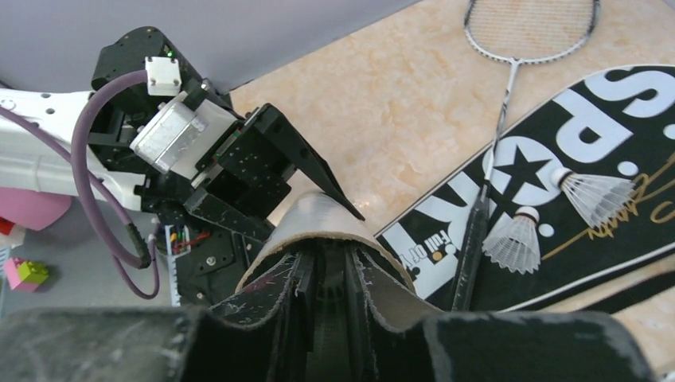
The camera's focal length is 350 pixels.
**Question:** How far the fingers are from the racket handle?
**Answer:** 33.7 cm

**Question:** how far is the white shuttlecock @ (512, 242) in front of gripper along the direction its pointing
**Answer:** 14.4 cm

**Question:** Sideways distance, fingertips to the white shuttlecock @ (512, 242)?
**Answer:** 21.8 cm to the right

